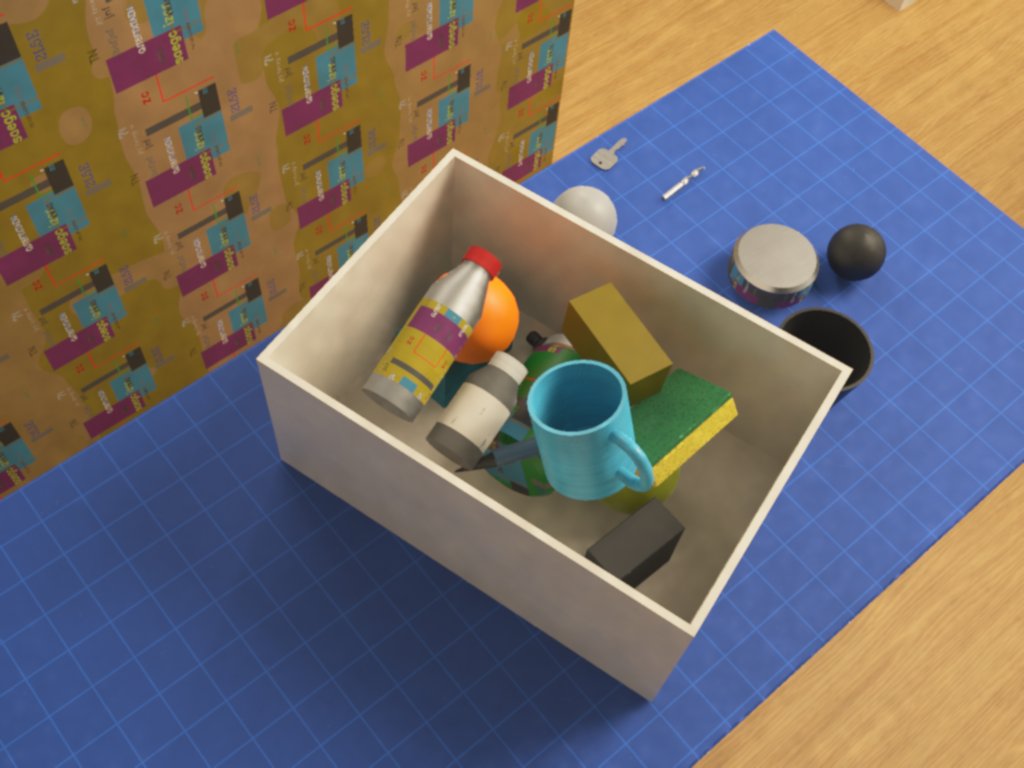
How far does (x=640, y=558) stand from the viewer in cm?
90.3

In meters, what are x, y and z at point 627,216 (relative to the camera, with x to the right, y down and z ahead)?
(0.119, -0.172, 1.172)

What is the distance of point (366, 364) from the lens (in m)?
1.053

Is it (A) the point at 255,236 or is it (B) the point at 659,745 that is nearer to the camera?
(B) the point at 659,745

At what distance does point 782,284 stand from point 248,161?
67.9cm

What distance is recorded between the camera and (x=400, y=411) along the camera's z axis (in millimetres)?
874

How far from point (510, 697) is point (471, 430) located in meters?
0.221

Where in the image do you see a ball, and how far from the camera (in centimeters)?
(856, 252), 110.4 centimeters

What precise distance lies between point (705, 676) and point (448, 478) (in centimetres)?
28.9

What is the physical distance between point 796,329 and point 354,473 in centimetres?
42.6

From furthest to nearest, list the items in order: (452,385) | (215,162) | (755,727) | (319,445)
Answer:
(755,727)
(215,162)
(452,385)
(319,445)

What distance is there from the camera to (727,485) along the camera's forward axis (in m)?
1.021

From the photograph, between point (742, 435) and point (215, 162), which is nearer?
point (742, 435)

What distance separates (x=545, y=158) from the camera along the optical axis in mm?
1891

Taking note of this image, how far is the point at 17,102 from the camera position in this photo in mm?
1110

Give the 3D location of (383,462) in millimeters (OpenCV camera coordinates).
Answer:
(-98, 60, 870)

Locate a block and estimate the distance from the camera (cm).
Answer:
[616,341], 90.4 cm

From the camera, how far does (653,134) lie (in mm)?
1231

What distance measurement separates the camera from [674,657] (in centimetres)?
82.3
